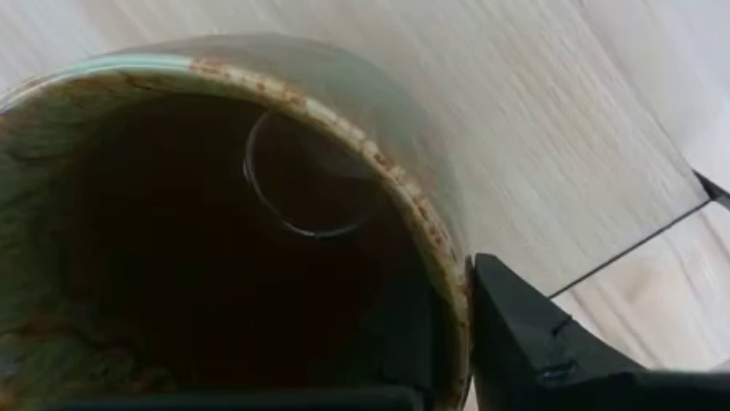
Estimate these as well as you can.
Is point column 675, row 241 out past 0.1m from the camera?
Yep
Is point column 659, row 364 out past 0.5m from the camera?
Nope
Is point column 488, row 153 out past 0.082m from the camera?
Yep
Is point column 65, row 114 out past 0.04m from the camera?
Yep
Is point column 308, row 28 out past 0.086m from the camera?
Yep
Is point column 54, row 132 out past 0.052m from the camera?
Yep
